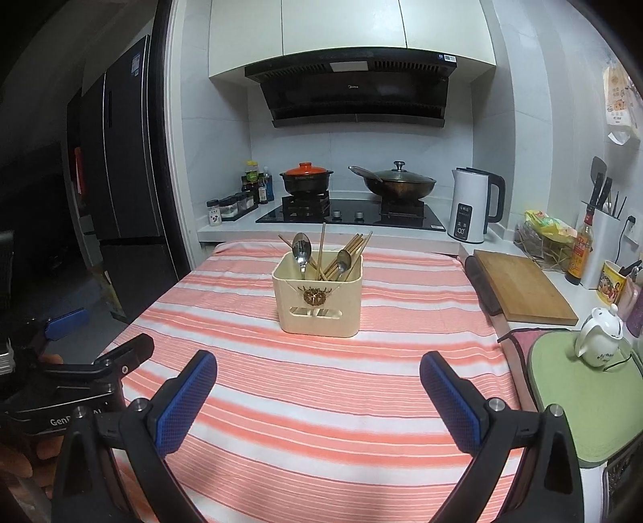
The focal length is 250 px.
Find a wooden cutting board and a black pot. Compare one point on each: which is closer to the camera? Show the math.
Wooden cutting board: pixel (525, 293), depth ≈ 40.5 cm
Black pot: pixel (304, 186), depth ≈ 103.7 cm
Depths: 40.5 < 103.7
Closer to the camera: wooden cutting board
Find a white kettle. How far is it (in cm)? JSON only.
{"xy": [472, 188], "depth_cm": 63.3}
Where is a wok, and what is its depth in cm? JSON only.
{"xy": [396, 184], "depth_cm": 86.3}
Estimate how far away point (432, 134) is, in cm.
103.4
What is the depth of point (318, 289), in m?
0.423
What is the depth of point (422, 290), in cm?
58.8
